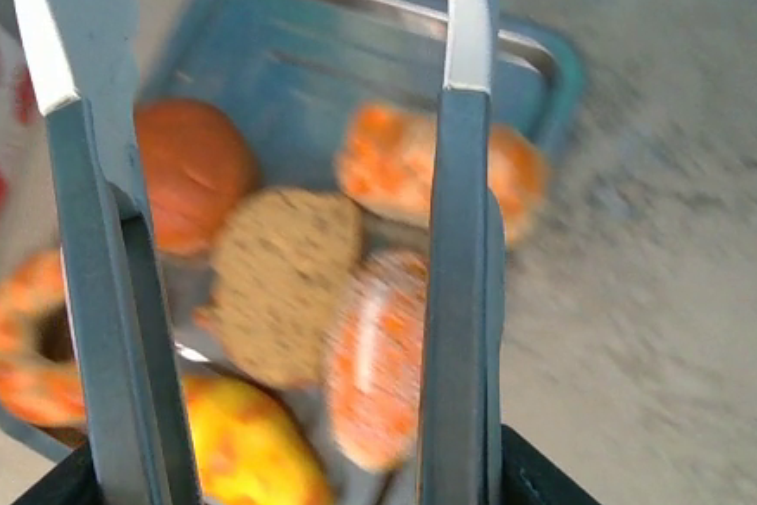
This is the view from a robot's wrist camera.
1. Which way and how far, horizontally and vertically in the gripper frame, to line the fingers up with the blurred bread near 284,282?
Left by 9 millimeters / down by 127 millimeters
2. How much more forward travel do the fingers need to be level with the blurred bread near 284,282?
249 millimeters
